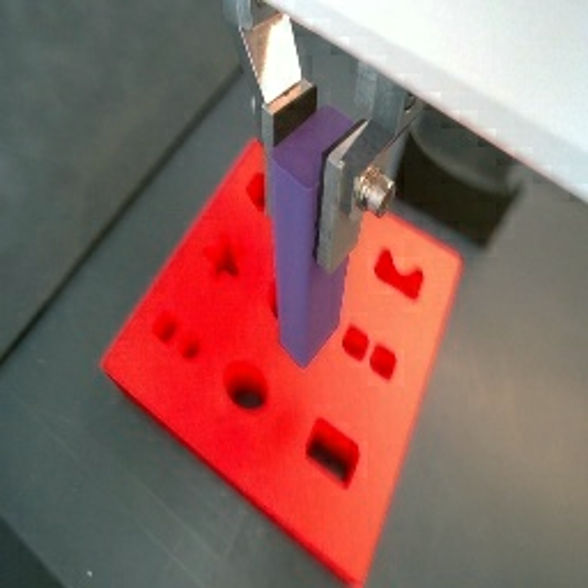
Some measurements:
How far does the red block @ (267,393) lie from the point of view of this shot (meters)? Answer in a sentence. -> The red block @ (267,393) has a depth from the camera of 0.288 meters.
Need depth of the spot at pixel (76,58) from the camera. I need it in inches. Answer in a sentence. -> In this image, the depth of the spot at pixel (76,58) is roughly 14.0 inches.
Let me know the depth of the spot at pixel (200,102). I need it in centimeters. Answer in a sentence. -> Along the camera's viewing axis, the spot at pixel (200,102) is 47.4 centimeters out.
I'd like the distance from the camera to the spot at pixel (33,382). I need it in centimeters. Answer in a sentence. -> The spot at pixel (33,382) appears at a camera distance of 32.7 centimeters.
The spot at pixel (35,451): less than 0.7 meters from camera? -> yes
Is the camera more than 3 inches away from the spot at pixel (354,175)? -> yes
